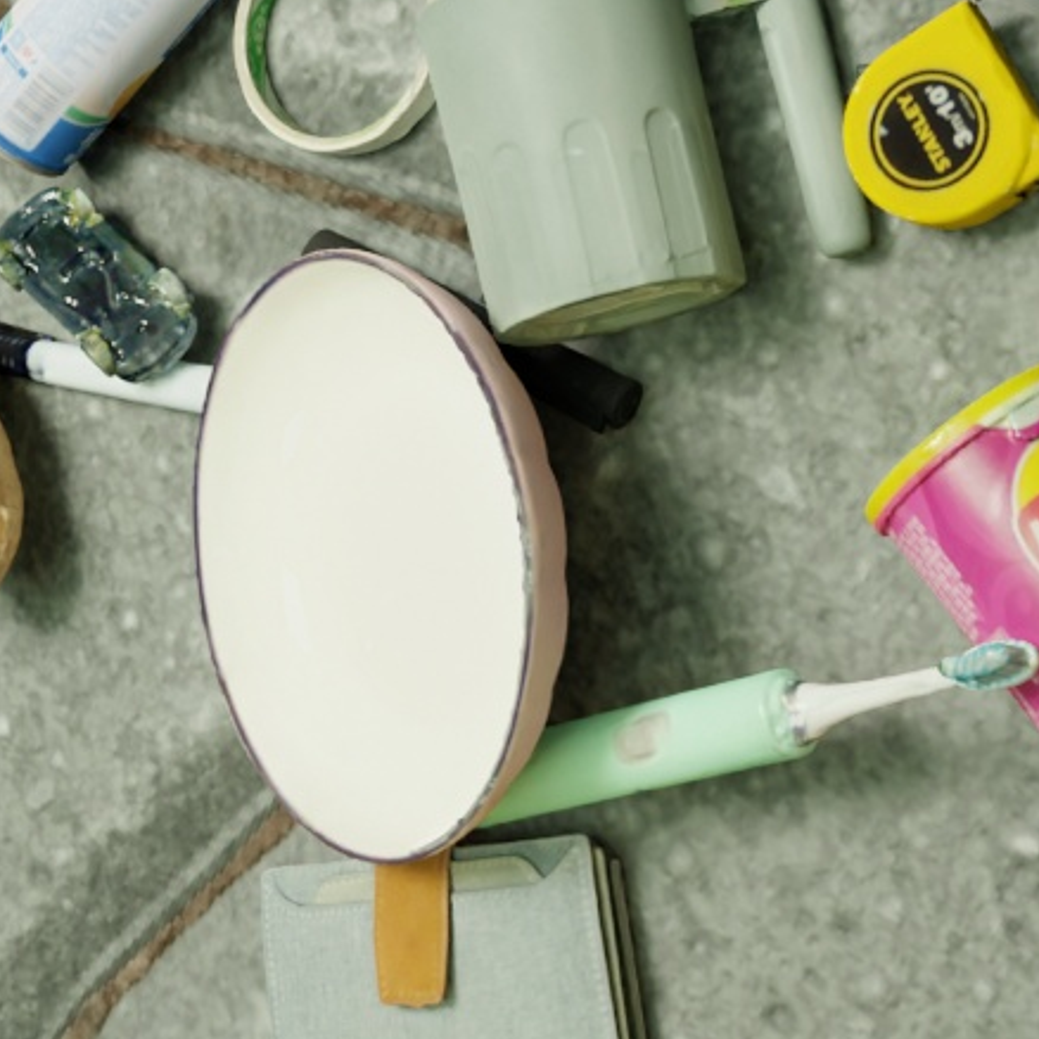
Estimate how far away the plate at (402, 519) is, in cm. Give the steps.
Opposite edges: (363, 248), (390, 862)
True size parallel to the image plane ≈ 19.5 cm
Size in pixels = √((390 - 363)² + (862 - 248)²) = 615 px
Focal length ≈ 2180 px
Depth = focal length · true size / size in pixels = 2180 · 19.5 / 615 = 69.1 cm
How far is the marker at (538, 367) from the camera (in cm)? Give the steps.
Opposite edges: (302, 251), (635, 416)
True size parallel to the image plane ≈ 12.3 cm
Size in pixels = √((635 - 302)² + (416 - 251)²) = 372 px
Depth = focal length · true size / size in pixels = 2180 · 12.3 / 372 = 72.1 cm
